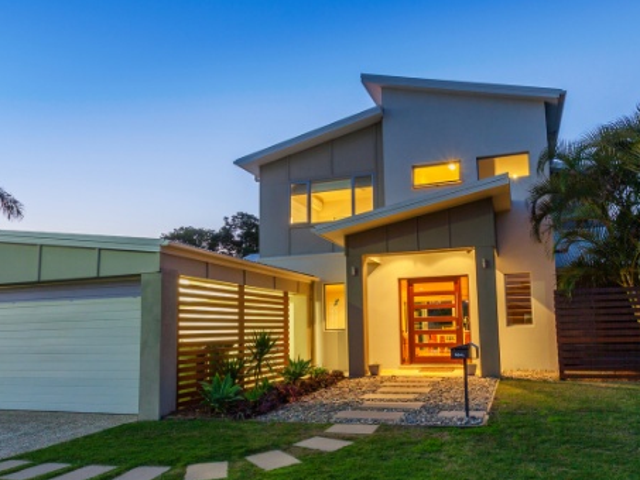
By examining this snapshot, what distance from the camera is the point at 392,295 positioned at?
12874 mm

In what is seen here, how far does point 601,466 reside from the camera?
4.31 metres

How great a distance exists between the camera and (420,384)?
384 inches

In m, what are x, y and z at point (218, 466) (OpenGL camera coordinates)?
(-0.94, -2.10, -4.68)

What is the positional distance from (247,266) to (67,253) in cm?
311

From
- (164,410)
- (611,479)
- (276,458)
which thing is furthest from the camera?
(164,410)

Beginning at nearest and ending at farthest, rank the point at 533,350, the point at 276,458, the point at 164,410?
the point at 276,458 → the point at 164,410 → the point at 533,350

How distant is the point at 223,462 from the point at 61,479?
4.66 feet

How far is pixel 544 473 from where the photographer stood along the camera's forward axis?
414 cm

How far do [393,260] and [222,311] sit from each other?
5338mm

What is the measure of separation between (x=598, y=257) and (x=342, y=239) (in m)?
5.41

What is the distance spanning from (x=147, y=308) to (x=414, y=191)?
7.90 metres

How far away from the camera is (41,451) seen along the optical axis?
566cm

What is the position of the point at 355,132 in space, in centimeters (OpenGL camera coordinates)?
(96, 292, -1406)

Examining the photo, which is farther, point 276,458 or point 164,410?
point 164,410

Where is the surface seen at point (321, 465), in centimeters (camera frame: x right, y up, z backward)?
(1, -204, -459)

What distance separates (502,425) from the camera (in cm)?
597

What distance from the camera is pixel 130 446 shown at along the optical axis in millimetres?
5583

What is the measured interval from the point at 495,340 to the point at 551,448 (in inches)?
216

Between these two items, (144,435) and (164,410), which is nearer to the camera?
(144,435)

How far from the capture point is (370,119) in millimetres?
13791

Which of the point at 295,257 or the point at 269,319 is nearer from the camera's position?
the point at 269,319

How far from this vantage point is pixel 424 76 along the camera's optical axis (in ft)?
45.6
